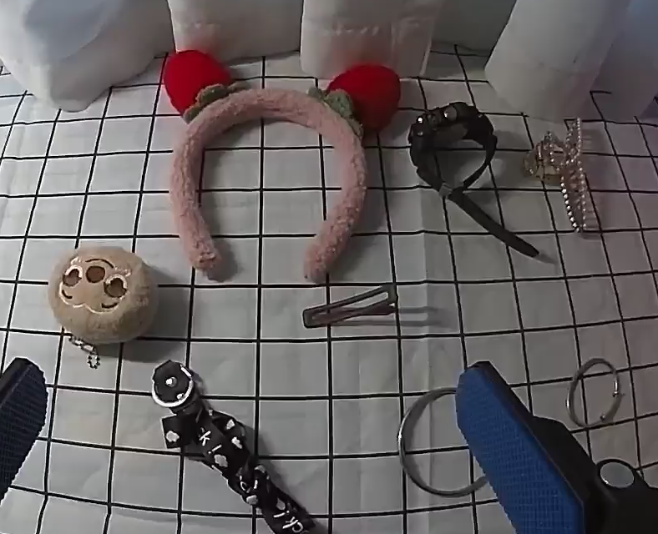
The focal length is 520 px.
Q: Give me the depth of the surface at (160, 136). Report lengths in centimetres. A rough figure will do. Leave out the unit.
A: 40
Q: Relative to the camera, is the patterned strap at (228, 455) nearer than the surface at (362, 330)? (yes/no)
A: yes
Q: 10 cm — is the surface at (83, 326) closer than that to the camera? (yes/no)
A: no
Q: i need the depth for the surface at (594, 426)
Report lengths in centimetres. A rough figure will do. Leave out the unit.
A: 33
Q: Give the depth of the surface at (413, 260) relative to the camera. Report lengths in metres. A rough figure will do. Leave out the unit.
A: 0.37
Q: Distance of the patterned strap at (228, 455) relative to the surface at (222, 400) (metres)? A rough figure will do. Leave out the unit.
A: 0.04
